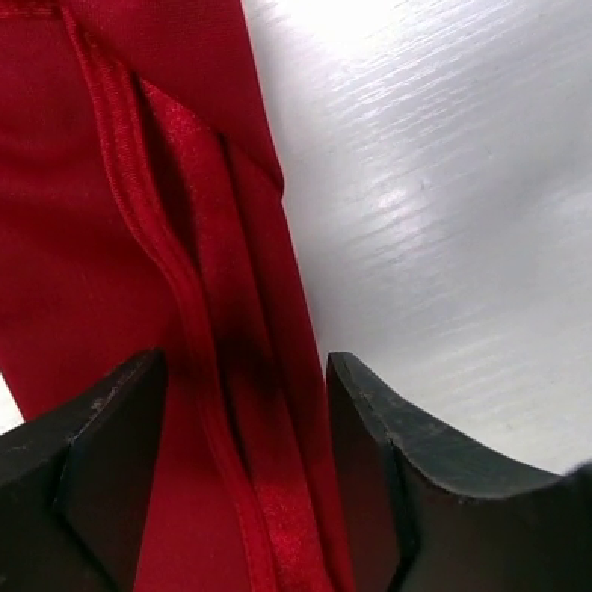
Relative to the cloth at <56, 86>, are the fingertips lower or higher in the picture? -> lower
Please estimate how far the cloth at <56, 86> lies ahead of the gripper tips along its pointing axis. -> 3.9 centimeters
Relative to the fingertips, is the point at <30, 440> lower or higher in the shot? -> lower
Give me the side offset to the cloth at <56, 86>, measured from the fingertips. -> left: 4.1 centimeters
